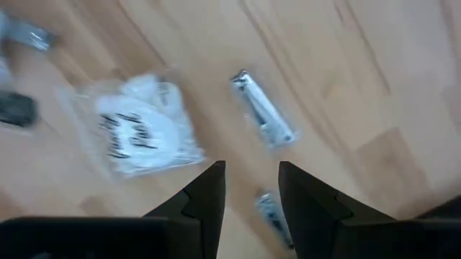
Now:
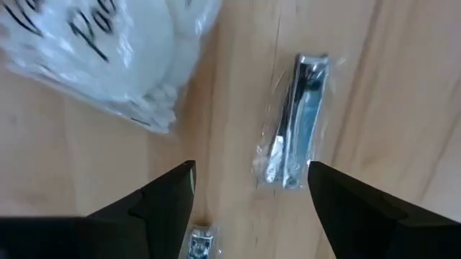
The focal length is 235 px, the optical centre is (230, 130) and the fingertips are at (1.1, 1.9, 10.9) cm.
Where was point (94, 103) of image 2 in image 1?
[164, 168]
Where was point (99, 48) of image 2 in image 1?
[150, 145]
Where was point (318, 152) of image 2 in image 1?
[283, 100]
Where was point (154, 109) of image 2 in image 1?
[188, 153]
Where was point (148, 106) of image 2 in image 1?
[184, 153]
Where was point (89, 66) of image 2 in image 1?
[151, 155]
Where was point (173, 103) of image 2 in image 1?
[195, 144]
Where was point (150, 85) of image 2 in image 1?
[178, 144]
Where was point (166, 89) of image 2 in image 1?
[186, 141]
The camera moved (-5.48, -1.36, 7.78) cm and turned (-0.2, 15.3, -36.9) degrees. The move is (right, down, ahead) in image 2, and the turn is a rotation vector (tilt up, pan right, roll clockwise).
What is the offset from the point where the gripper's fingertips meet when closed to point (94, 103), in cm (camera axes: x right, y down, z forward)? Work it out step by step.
In image 1: (164, 168)
Lens distortion: small
Without the rotation = (164, 168) rotated by (0.2, -15.3, 36.9) degrees = (82, 97)
Parallax in x = 82 − 94 = -12 px
Pixels from centre = 82 − 230 = -148 px
Depth = (focal length × move right − pixels from centre × move ahead) / parallax = (235 × (-5.48) − (-148) × 7.78) / (-12) = (-1287.8 − (-1151.44)) / (-12) = -136.36 / (-12) = 11.4 cm
Right of the camera = (x − centre x) × depth / focal length = (94 − 230) × 11.4 / 235 = -6.6 cm
Down from the camera = (y − centre y) × depth / focal length = (103 − 130) × 11.4 / 235 = -1.3 cm
From the fingertips = (right, down, depth) − fingertips = (-6.6, -1.3, 11.4) − (1.1, 1.9, 10.9) = (-7.7, -3.2, 0.5) cm
Between the fingers? no
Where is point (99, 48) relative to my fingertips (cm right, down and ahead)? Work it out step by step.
In image 1: (150, 145)
Lens distortion: small
Without the rotation = (150, 145) rotated by (0.2, -15.3, 36.9) degrees = (84, 67)
Parallax in y = 67 − 48 = 19 px
Pixels from centre = 67 − 130 = -63 px
Depth = (focal length × move down − pixels from centre × move ahead) / parallax = (235 × (-1.36) − (-63) × 7.78) / 19 = (-319.6 − (-490.14)) / 19 = 170.54 / 19 = 9.0 cm
Right of the camera = (x − centre x) × depth / focal length = (99 − 230) × 9.0 / 235 = -5.0 cm
Down from the camera = (y − centre y) × depth / focal length = (48 − 130) × 9.0 / 235 = -3.1 cm
From the fingertips = (right, down, depth) − fingertips = (-5.0, -3.1, 9.0) − (1.1, 1.9, 10.9) = (-6.1, -5.0, -1.9) cm
Between the fingers? no
